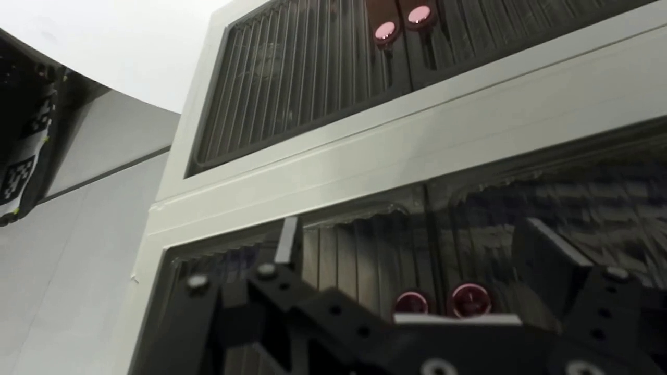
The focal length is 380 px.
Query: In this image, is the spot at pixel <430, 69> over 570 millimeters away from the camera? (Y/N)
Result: N.
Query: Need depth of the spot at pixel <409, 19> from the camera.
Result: ~271 millimeters.
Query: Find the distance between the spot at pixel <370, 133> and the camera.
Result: ~232 millimeters.
